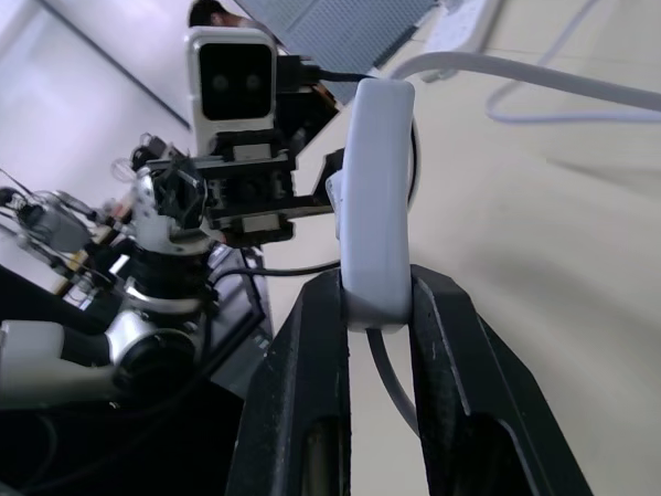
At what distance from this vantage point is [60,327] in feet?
1.195

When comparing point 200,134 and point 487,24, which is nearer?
point 200,134

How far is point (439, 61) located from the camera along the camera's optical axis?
0.511ft

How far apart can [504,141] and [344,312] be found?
0.334m

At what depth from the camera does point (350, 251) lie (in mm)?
87

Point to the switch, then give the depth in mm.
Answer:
[374,198], 88 mm

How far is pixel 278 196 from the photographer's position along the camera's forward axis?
0.228m

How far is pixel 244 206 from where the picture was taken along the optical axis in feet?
0.721

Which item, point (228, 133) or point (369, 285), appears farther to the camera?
point (228, 133)

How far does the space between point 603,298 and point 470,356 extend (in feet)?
0.683

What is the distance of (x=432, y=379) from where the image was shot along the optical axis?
0.071 meters

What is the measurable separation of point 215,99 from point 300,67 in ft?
0.203

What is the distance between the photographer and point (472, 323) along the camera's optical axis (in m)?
0.070

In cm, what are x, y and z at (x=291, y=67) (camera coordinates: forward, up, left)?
(24.7, 10.3, 2.2)

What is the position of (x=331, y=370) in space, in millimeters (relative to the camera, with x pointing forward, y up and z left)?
(62, -17, 0)

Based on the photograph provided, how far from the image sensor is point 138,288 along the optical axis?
378 millimetres

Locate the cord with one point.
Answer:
(556, 78)

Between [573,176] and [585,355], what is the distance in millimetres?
133

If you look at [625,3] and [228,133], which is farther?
[625,3]
